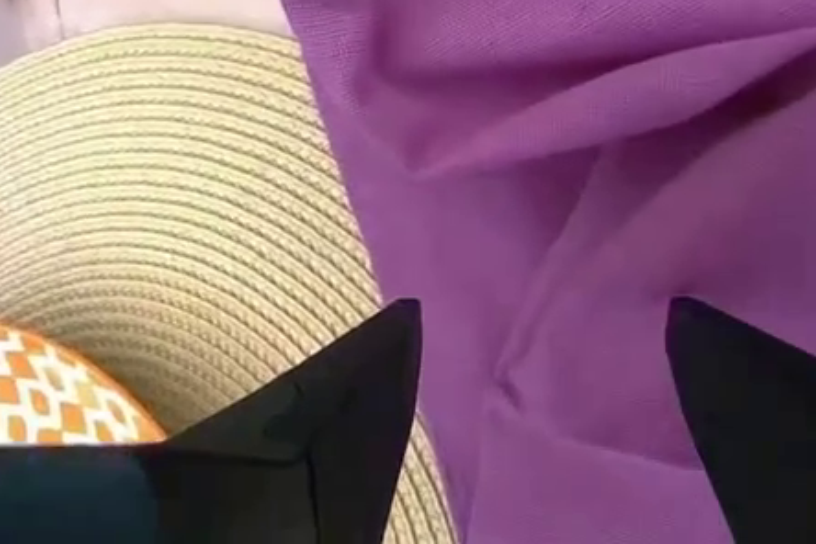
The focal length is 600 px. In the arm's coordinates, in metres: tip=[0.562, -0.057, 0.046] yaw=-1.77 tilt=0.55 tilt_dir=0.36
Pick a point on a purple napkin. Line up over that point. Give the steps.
Purple napkin: pixel (701, 90)
Spot straight below the gripper: (566, 311)
Gap right in the picture: about 0.029 m
Gap up in the picture: about 0.043 m
Picture right, in the arm's axes = (cos(yaw), sin(yaw)) = (cos(-1.77), sin(-1.77)) = (-0.198, -0.980)
Picture up, in the arm's axes = (-sin(yaw), cos(yaw)) = (0.980, -0.198)
Move = gap right * picture right + gap up * picture up = 0.029 * (-0.198, -0.980) + 0.043 * (0.980, -0.198) = (0.036, -0.037) m
Target = tip + move = (0.562, -0.057) + (0.036, -0.037) = (0.598, -0.094) m
Distance to move = sqrt(0.036^2 + (-0.037)^2) = 0.052 m
Lined up to begin with (within 0.02 m)? 0.052 >= 0.02, so no
